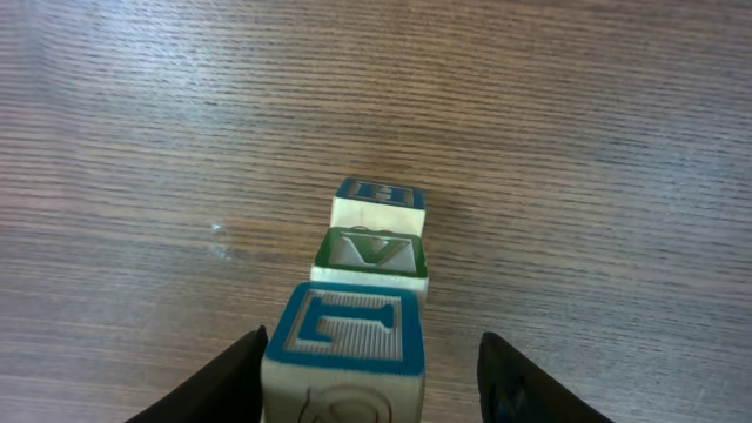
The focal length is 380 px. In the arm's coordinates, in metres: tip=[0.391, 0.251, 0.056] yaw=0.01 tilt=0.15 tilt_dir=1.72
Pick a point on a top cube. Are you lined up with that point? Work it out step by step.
Top cube: pixel (377, 206)
Where the gripper would land: (376, 251)
Gap right in the picture ≈ 0.001 m
Gap up in the picture ≈ 0.028 m
Picture right, in the arm's axes = (cos(yaw), sin(yaw)) = (cos(0.01), sin(0.01)) = (1.000, 0.010)
Picture up, in the arm's axes = (-sin(yaw), cos(yaw)) = (-0.010, 1.000)
Move = gap right * picture right + gap up * picture up = 0.001 * (1.000, 0.010) + 0.028 * (-0.010, 1.000) = (0.001, 0.028) m
New position = tip + move = (0.391, 0.251) + (0.001, 0.028) = (0.392, 0.279) m
Length of the move = sqrt(0.001^2 + 0.028^2) = 0.028 m
Lined up (within 0.02 m)? 0.028 >= 0.02, so no
